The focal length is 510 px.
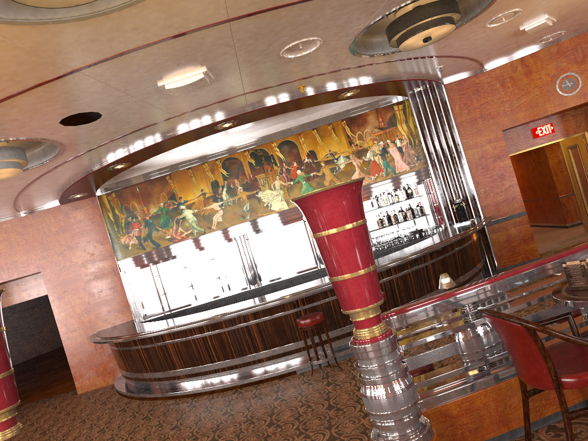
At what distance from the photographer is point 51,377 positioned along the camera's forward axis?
1309 centimetres

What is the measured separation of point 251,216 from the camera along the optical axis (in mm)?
9783

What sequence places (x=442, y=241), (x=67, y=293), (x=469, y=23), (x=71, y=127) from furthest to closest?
(x=67, y=293) → (x=442, y=241) → (x=469, y=23) → (x=71, y=127)

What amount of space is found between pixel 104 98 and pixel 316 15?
7.11 ft

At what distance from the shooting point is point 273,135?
9.66m

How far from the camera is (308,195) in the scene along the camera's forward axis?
2383mm

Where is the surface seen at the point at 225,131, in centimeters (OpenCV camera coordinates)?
(-119, -168, 892)

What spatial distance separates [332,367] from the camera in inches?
258

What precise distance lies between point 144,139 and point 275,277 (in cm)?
411

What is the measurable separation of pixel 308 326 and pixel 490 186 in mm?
4964

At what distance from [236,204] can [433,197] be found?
12.3ft

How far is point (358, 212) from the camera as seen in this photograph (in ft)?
7.99

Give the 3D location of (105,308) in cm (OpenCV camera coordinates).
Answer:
(-361, 154, 975)

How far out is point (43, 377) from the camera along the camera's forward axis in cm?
1350

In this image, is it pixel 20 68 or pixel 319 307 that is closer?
pixel 20 68

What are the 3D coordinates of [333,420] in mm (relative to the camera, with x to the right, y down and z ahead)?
(377, 1846, 4883)

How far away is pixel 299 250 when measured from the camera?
392 inches

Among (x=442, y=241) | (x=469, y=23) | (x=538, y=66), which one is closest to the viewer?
(x=469, y=23)

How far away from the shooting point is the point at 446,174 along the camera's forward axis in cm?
940

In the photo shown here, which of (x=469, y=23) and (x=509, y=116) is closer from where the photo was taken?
(x=469, y=23)

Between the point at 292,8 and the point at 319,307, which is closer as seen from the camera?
the point at 292,8

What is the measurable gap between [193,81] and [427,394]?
364cm

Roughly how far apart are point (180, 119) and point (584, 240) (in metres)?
7.84
